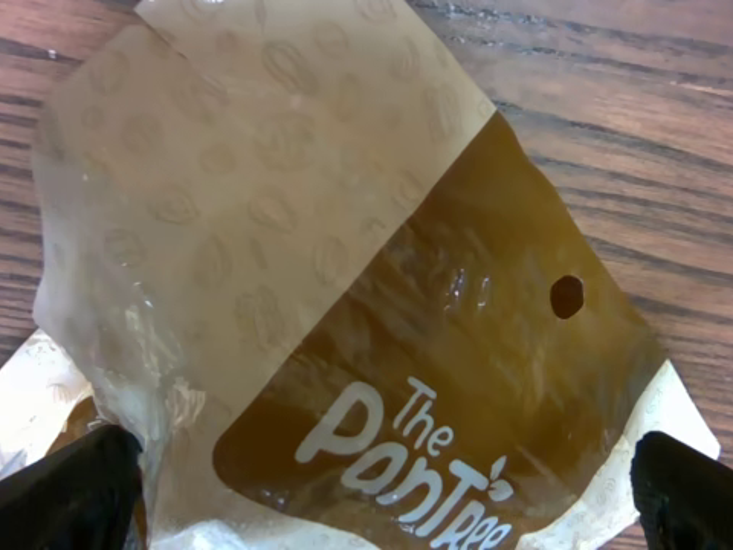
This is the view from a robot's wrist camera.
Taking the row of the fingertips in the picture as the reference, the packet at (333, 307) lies above it.
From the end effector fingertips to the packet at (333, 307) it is 3.4 centimeters.
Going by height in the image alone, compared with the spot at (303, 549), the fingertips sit higher.
